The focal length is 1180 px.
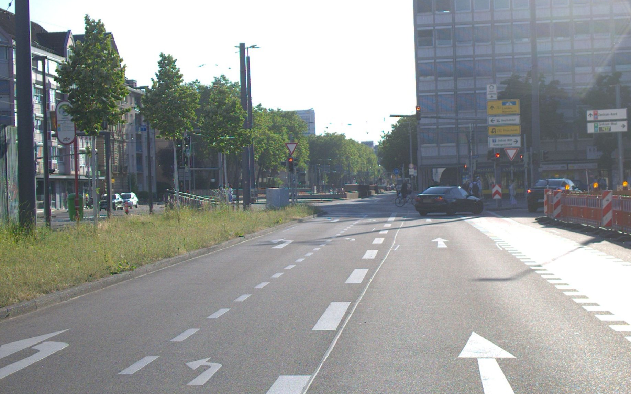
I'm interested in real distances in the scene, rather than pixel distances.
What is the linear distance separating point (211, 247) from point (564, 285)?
10.5 meters

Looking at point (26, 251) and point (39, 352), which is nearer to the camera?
point (39, 352)

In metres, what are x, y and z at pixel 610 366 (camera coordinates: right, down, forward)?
(2.50, 1.42, 9.98)

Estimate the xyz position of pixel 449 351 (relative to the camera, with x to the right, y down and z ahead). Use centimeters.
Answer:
(123, 142, 1086)

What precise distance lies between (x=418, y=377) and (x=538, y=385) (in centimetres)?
95

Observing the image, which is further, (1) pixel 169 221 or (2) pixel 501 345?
(1) pixel 169 221

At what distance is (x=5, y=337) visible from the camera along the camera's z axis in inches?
474

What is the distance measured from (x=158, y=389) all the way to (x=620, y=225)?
85.1ft

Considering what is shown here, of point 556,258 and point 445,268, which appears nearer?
point 445,268

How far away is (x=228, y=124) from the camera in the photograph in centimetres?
4806

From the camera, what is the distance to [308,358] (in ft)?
34.8

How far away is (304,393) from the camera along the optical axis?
8703 millimetres

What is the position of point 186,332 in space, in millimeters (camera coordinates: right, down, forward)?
(-1363, 1418, 12432)

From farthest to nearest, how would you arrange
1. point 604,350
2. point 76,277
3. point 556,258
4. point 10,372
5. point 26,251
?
point 556,258 → point 26,251 → point 76,277 → point 604,350 → point 10,372

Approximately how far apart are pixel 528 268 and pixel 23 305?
401 inches

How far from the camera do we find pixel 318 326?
506 inches

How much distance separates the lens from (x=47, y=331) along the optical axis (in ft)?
41.0

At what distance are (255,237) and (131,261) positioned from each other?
1244 centimetres

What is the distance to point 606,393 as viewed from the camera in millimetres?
8637

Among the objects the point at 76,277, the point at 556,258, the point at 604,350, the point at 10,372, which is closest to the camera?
the point at 10,372

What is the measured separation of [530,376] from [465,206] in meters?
47.2

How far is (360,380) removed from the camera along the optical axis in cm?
927

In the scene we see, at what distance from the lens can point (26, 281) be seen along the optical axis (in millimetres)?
16500
